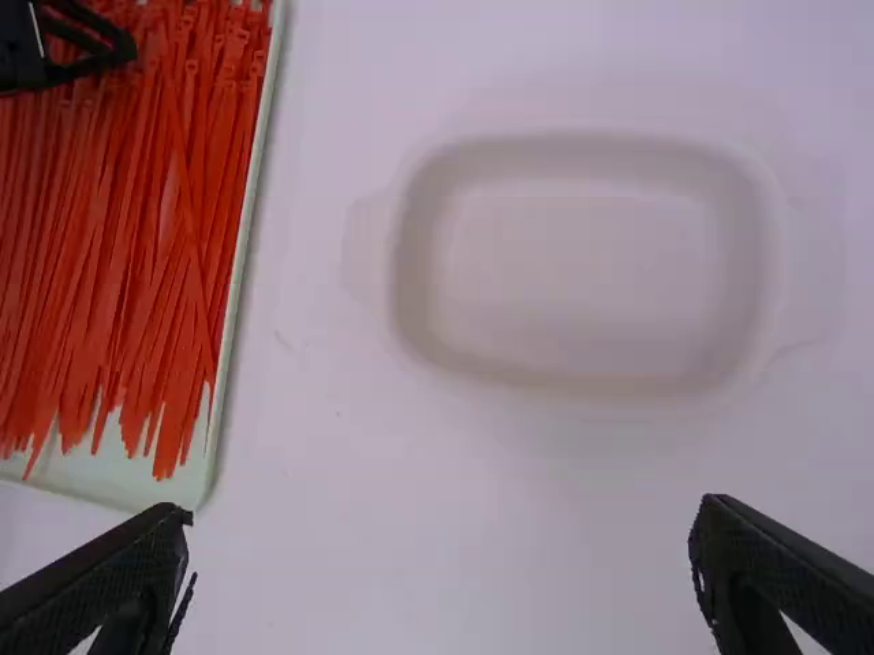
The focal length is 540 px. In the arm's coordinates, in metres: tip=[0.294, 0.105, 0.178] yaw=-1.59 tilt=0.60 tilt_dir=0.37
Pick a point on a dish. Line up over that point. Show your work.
Dish: pixel (587, 152)
Spot straight below the gripper: (537, 431)
Error right in the image ≈ 0.032 m
Error up in the image ≈ 0.150 m
Image right, in the arm's axes = (cos(yaw), sin(yaw)) = (cos(-1.59), sin(-1.59)) = (-0.019, -1.000)
Image up, in the arm's axes = (-sin(yaw), cos(yaw)) = (1.000, -0.019)
Move = error right * image right + error up * image up = 0.032 * (-0.019, -1.000) + 0.150 * (1.000, -0.019) = (0.149, -0.035) m
Target = tip + move = (0.294, 0.105) + (0.149, -0.035) = (0.443, 0.070) m
Length of the move = sqrt(0.149^2 + (-0.035)^2) = 0.153 m
Already lined up (within 0.02 m)? 0.153 >= 0.02, so no
